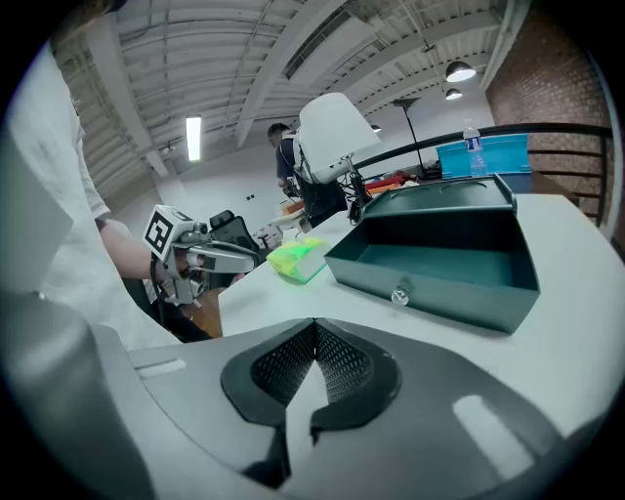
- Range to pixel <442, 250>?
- Roughly 186 mm from the viewpoint.
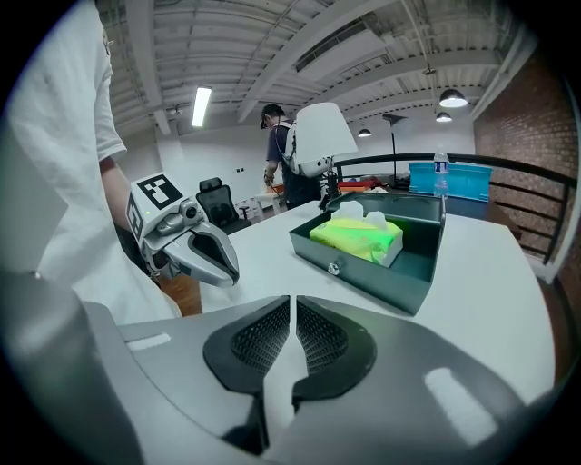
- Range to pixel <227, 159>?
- Roughly 3343 mm from the viewpoint.
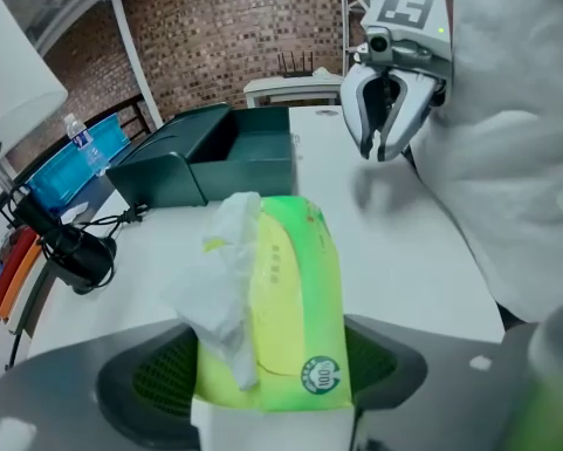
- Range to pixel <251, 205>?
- Roughly 122 mm from the viewpoint.
